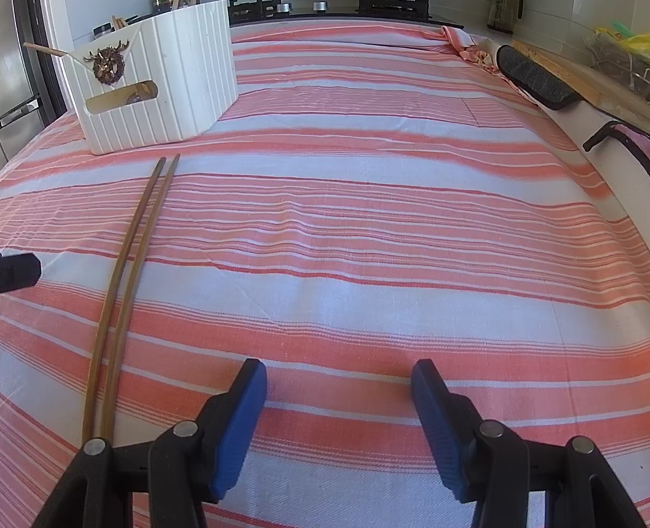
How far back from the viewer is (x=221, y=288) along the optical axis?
0.495 feet

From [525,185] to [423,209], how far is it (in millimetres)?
92

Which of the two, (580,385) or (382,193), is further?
(382,193)

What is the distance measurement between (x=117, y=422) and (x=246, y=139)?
0.225 meters

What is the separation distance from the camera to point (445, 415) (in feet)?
0.258

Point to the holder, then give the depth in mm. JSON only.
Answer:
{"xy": [157, 82], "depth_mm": 221}

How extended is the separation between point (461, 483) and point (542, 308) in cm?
11.0

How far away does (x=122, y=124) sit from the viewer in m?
0.251

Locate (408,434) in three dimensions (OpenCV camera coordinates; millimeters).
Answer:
(30, 61, 103)

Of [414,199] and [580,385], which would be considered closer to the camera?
[580,385]

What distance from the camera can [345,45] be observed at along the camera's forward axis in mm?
505

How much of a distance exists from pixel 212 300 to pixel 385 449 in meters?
0.100

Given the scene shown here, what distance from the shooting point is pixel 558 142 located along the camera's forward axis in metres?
0.253

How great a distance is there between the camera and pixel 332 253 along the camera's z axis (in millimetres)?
163

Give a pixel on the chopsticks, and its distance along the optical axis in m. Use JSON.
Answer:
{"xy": [131, 284], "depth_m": 0.153}

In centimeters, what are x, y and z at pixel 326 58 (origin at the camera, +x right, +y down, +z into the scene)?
(0.0, -32.0, 43.6)

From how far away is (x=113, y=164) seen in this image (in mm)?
252

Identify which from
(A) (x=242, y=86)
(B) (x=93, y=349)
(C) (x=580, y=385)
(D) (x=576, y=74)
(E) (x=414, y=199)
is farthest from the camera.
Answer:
(A) (x=242, y=86)

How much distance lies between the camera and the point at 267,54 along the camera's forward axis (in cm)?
49.0
